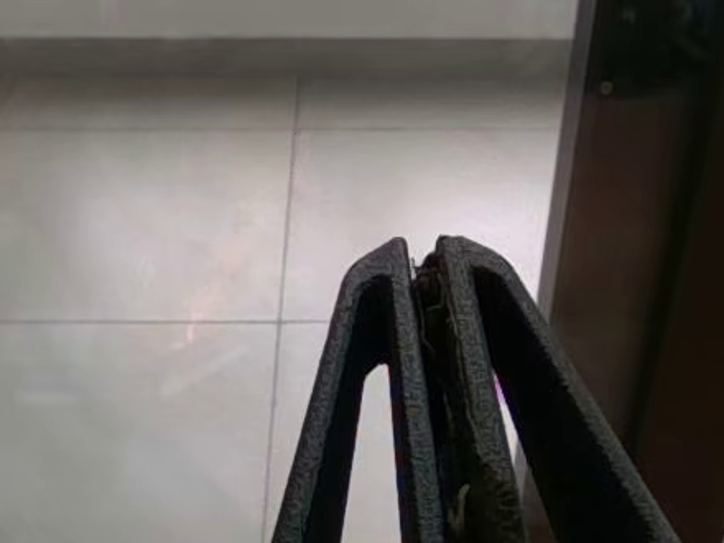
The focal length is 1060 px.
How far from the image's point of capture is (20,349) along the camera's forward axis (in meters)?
1.343

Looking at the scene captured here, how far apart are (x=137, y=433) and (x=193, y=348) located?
0.149 m

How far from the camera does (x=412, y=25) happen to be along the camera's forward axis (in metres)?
2.044

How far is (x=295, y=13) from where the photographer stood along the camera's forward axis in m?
2.048

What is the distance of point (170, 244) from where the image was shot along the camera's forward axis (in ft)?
4.950

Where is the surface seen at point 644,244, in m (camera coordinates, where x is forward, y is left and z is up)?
(0.660, -0.172, 0.018)

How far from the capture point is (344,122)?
1755 millimetres

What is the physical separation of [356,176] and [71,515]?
705 millimetres

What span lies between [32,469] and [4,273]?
0.343m

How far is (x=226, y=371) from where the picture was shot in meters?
1.316

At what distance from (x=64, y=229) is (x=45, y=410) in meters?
0.350

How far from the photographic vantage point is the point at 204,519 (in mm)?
1140

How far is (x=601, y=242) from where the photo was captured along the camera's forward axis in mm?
667

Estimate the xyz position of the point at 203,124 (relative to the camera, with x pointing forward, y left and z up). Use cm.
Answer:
(173.8, 26.4, 24.3)

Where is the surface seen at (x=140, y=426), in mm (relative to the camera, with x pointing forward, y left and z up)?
(1246, 264, -182)

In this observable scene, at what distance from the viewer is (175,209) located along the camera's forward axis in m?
1.566
